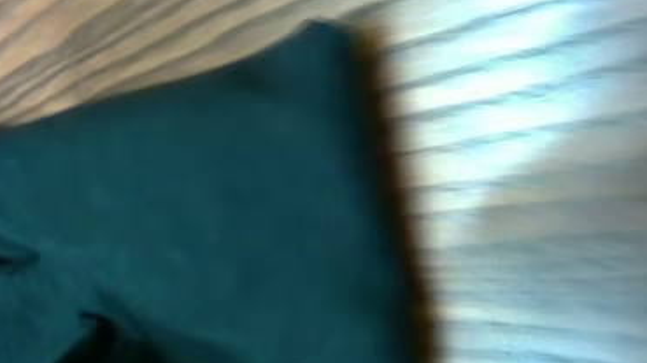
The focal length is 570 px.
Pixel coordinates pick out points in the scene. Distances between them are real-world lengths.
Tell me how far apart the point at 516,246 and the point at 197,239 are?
102 mm

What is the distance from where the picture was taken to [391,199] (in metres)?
0.159

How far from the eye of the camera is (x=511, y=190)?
0.142m

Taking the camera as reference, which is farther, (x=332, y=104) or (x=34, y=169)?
(x=34, y=169)

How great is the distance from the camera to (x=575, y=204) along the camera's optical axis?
136 millimetres

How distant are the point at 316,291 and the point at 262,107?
58 mm

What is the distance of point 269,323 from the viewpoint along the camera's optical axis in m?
0.184

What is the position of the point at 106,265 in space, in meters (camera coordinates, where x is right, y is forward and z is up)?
(-0.083, 0.216, -0.032)

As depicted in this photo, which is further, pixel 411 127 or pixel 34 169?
pixel 34 169

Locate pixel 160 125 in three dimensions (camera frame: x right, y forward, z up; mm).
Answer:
(-52, 183, 18)

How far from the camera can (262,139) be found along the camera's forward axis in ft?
0.549

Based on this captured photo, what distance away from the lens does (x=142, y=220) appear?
199mm

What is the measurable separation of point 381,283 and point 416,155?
38 mm

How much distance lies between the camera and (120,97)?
0.643 feet

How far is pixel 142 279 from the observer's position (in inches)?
8.18

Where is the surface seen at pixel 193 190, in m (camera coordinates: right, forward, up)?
(-0.042, 0.185, -0.003)

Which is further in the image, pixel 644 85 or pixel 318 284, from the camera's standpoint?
pixel 318 284

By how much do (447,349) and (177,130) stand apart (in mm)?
106

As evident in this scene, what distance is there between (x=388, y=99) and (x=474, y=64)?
0.024 meters

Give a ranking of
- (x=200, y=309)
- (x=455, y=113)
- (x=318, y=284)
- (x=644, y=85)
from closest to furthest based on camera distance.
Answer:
(x=644, y=85) → (x=455, y=113) → (x=318, y=284) → (x=200, y=309)

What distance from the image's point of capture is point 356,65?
0.153 metres

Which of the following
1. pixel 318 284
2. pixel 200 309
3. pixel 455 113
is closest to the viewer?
pixel 455 113

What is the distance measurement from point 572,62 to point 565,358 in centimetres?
7.6
